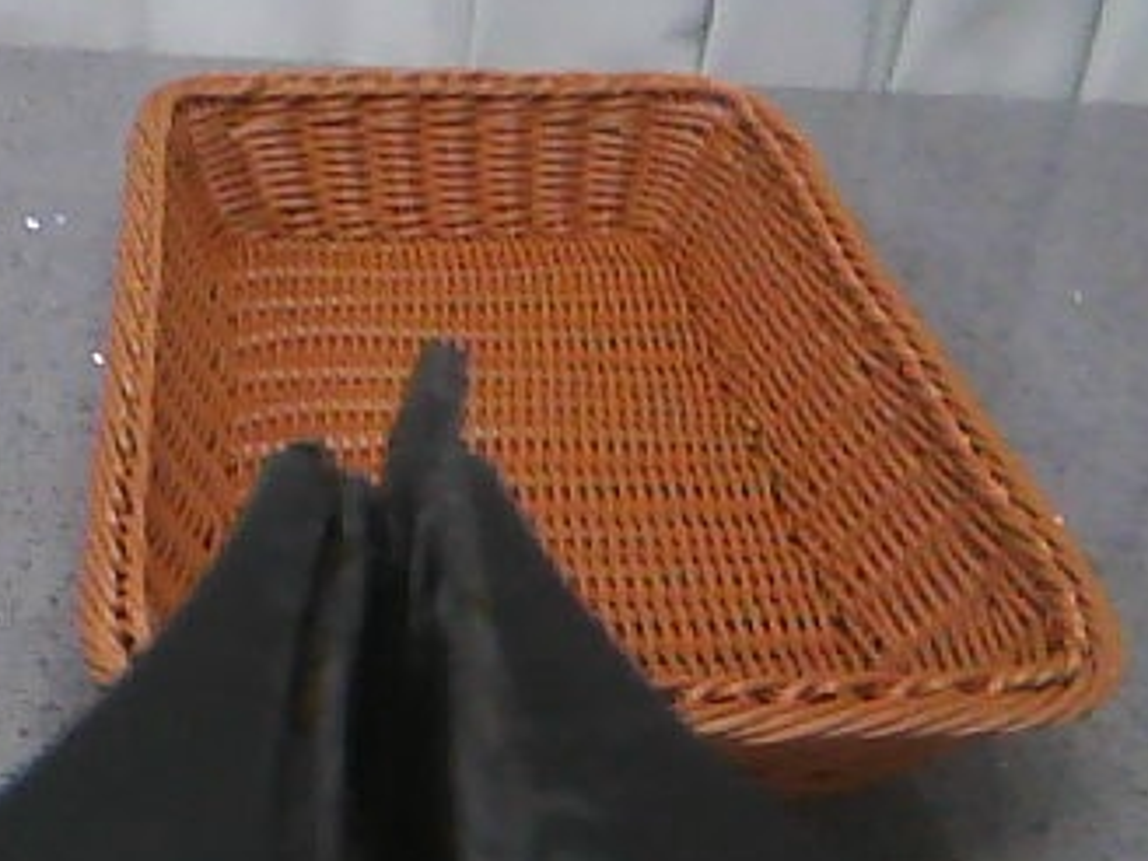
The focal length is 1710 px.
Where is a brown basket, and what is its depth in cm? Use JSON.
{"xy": [736, 439], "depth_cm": 55.6}
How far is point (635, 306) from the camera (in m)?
0.63
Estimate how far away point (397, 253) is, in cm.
65.4
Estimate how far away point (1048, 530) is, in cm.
43.7
